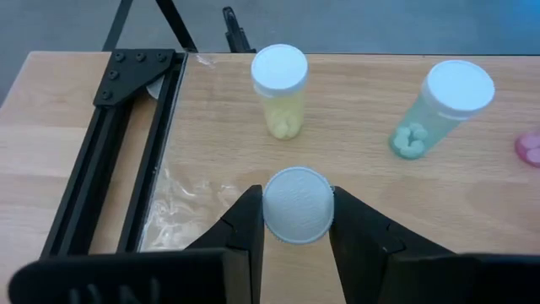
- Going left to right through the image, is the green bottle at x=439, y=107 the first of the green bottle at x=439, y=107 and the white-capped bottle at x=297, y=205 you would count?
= no
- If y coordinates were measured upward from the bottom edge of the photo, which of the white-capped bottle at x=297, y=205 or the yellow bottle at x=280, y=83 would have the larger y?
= the yellow bottle
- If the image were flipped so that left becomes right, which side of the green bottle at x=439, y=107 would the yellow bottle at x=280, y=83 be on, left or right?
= right
